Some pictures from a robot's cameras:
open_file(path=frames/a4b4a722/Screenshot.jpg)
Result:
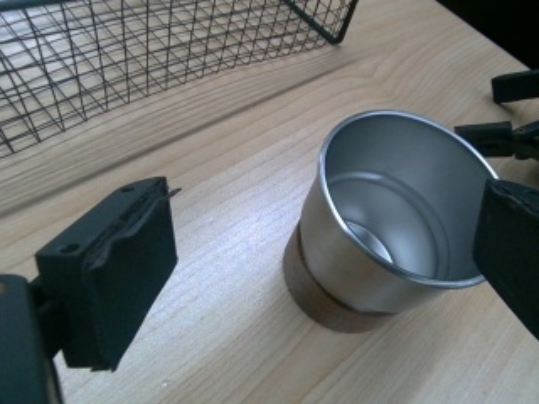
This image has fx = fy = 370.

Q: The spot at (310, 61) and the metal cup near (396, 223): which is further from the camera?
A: spot at (310, 61)
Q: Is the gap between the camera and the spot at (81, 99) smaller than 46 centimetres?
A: Yes
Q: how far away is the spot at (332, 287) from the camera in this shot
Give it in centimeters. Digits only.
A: 14.7
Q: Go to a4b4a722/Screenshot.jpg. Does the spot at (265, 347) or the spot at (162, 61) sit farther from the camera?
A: spot at (162, 61)
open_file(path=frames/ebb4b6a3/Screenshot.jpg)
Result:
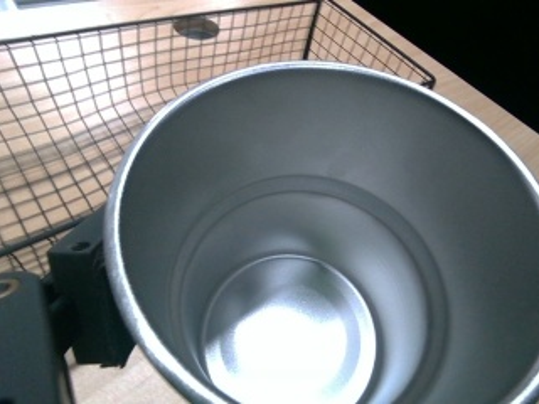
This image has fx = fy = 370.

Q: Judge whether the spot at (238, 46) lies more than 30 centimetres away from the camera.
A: Yes
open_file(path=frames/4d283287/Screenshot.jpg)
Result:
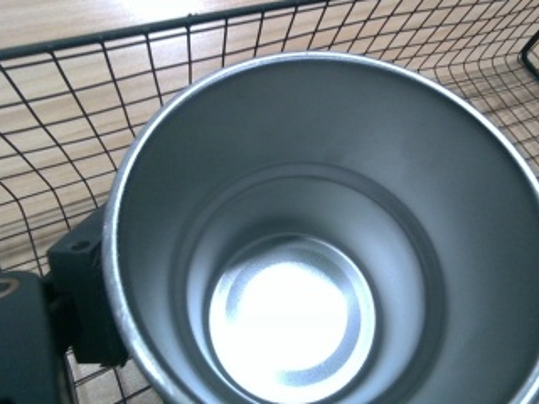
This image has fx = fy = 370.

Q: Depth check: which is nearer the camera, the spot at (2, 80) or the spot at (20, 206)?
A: spot at (20, 206)
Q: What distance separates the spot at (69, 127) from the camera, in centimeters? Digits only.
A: 18.6
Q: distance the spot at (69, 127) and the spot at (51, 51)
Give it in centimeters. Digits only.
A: 9.2
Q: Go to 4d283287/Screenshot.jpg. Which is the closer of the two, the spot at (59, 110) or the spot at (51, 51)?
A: spot at (51, 51)
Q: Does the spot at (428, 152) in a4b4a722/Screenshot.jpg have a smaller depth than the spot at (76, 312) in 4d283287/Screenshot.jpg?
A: No
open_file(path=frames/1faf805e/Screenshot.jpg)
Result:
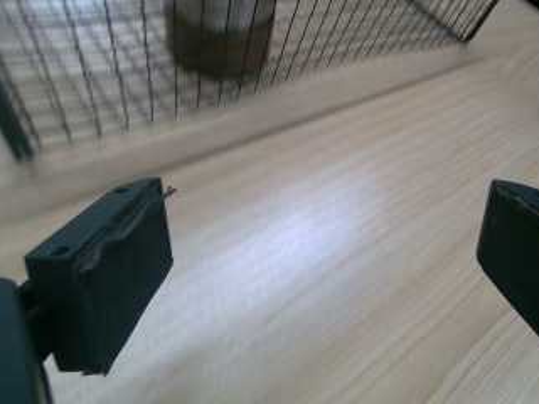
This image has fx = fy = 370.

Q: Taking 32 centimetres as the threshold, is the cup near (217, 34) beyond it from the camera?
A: No
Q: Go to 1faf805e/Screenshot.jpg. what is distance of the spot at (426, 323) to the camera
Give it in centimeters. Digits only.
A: 16.7
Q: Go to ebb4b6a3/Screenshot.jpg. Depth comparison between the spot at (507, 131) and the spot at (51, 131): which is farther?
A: spot at (507, 131)
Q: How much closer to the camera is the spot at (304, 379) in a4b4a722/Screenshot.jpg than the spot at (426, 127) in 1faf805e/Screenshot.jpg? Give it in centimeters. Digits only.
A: 8.3
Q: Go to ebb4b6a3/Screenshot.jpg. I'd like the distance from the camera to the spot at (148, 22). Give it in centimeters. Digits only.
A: 26.4
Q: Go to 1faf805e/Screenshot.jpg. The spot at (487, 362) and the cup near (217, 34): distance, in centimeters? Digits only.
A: 22.5
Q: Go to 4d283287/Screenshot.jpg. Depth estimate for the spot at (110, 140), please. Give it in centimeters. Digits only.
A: 18.4
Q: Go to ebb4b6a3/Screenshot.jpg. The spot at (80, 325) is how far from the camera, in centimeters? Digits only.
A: 7.2
